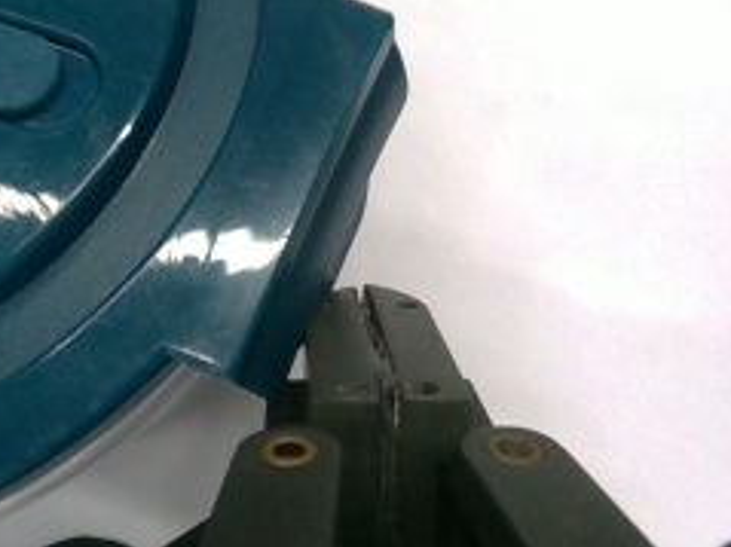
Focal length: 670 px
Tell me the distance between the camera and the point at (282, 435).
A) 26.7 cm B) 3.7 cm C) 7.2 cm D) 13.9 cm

C

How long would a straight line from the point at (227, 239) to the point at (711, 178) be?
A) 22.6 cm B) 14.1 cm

B

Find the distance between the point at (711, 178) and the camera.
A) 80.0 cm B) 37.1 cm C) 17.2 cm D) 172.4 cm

C

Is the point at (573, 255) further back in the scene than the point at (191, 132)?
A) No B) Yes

B

